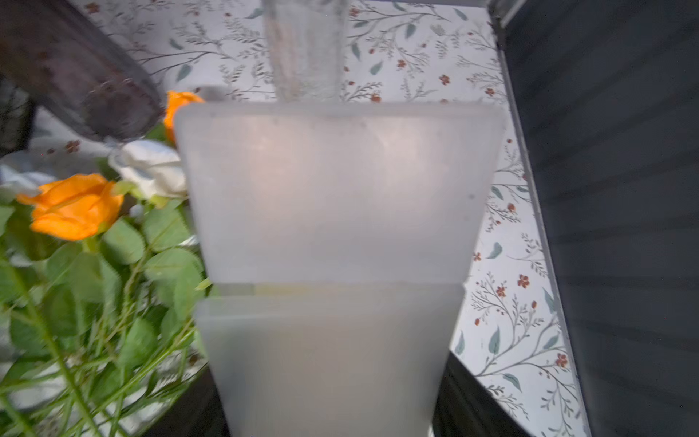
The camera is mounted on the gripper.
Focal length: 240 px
[request] Seen from the camera, which is farther off, the point at (271,170) or the point at (118,47)?
[reply] The point at (118,47).
[request] Depth reading at the point at (54,231)? Use mm.
[reply] 224 mm.
[request] Depth check: is the point at (86,220) in front of the point at (534,105) from the camera's point of view? True or false?
[reply] True.
[request] Depth to the point at (492,60), please. Use mm.
[reply] 395 mm.
[request] Is the point at (58,112) less than 200 mm away from where the picture was taken? True or false?
[reply] False.
[request] Estimate the real-world distance between the point at (58,112) and the point at (271,170). Use mm.
[reply] 336 mm.
